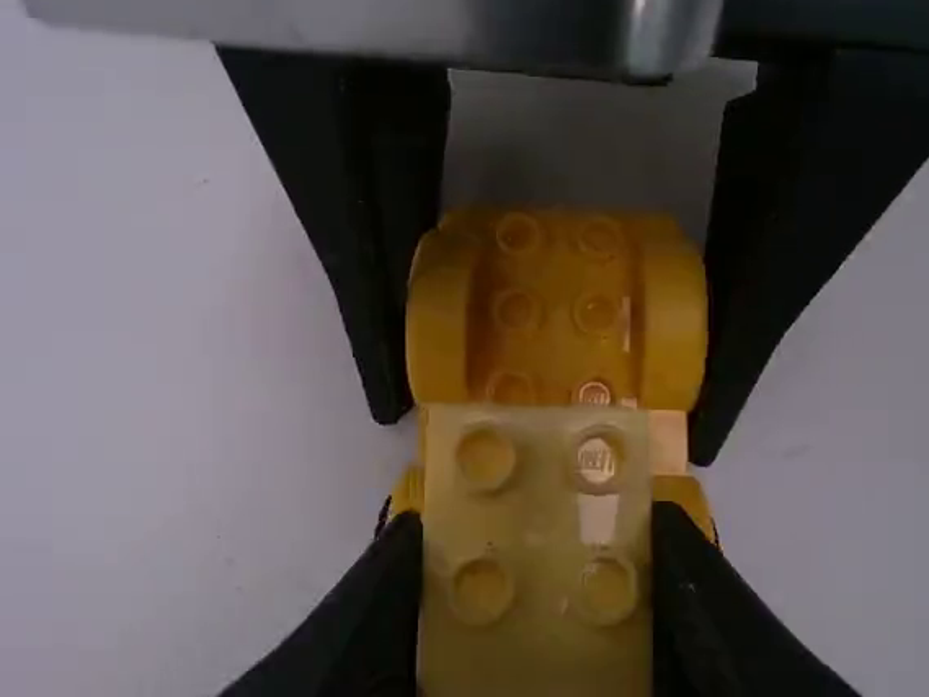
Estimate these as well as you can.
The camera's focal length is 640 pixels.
If I want the jaws centered on the pale yellow four-stud block at column 536, row 510 vertically in the wrist view, how far up or down do I go?
Answer:
0.9 centimetres up
What's the depth to the pale yellow four-stud block at column 536, row 510?
Answer:
8.8 centimetres
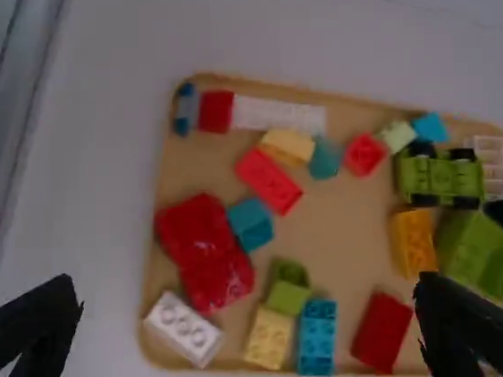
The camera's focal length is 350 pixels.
If I want the jaws centered on the red block at column 381, row 332 vertically in the wrist view, how far up or down do I go?
Answer:
20.0 centimetres down
What's the depth to the orange block at column 414, row 242?
Answer:
33.6 centimetres
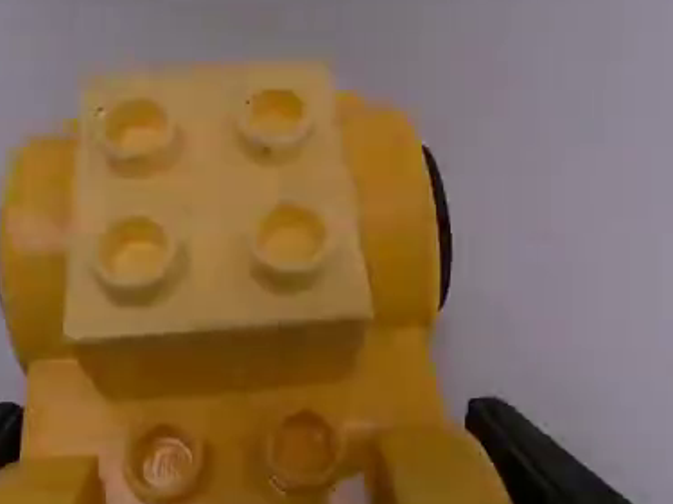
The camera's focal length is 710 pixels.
If I want the jaws centered on the pale yellow block at column 212, row 268 vertically in the wrist view, how far up or down do I go?
Answer:
3.3 centimetres up
What's the depth to the pale yellow block at column 212, row 268?
Answer:
7.4 centimetres
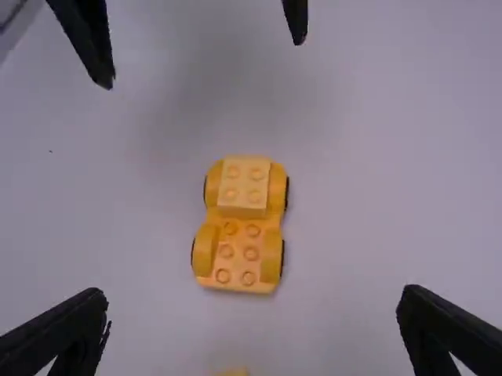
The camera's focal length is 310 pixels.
What's the depth to the paler cabin block?
Answer:
20.2 centimetres
